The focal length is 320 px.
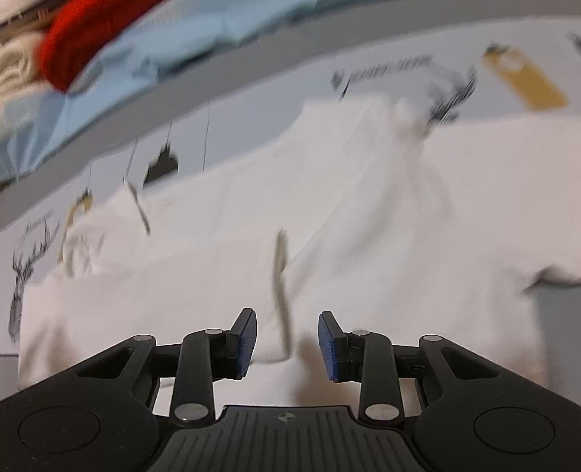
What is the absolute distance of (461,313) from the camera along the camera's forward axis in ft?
0.607

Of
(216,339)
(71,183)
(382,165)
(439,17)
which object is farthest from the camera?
(71,183)

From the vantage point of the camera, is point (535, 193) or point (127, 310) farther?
point (127, 310)

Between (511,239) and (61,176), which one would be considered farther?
(61,176)

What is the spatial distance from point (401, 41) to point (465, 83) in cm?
12.0

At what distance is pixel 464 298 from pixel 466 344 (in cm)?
3.1

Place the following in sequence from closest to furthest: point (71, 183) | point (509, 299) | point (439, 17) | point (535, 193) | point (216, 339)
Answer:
point (216, 339), point (509, 299), point (535, 193), point (439, 17), point (71, 183)

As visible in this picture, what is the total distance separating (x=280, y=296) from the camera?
0.238m

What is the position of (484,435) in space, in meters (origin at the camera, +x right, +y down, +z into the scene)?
(0.037, 0.037, 0.044)

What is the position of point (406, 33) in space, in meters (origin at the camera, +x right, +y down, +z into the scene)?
(0.154, -0.268, 0.350)

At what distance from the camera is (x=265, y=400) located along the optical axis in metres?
0.195

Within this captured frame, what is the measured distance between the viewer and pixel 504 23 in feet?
1.004

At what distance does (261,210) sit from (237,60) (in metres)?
0.314

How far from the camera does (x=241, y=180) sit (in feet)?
1.026

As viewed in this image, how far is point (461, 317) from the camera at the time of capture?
0.184 meters

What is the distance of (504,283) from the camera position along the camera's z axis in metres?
0.182

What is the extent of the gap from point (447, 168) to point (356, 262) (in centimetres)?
11.0

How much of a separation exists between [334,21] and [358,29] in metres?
0.059

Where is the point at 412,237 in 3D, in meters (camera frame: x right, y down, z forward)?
(0.088, 0.001, 0.224)

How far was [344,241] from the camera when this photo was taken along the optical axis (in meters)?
0.242

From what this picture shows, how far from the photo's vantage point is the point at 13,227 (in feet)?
1.717

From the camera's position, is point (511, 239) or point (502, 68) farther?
point (502, 68)

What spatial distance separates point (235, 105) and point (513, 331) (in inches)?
15.03
